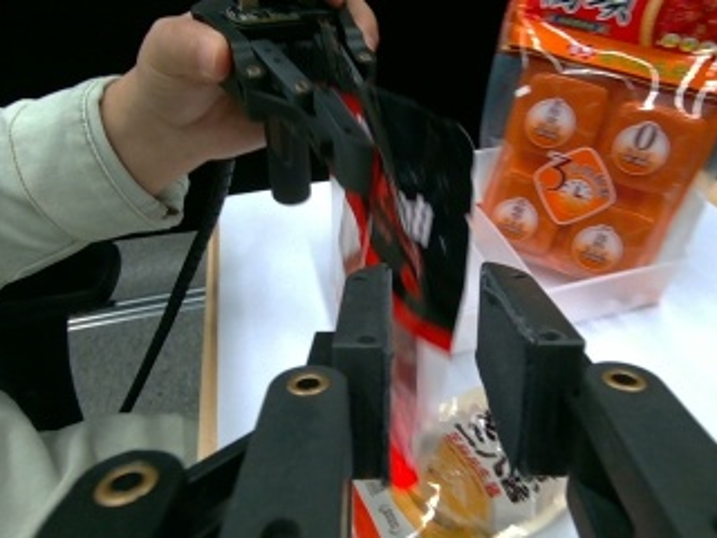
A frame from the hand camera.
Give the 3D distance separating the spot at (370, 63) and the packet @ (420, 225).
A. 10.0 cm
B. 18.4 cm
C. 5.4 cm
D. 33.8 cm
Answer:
A
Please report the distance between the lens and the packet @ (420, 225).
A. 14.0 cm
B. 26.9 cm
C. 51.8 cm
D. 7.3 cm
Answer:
A
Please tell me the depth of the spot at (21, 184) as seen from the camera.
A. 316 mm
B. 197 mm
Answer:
A
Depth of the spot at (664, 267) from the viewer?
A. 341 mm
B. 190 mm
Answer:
A
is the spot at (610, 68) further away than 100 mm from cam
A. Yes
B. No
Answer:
A
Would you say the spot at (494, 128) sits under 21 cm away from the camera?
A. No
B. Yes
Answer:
A
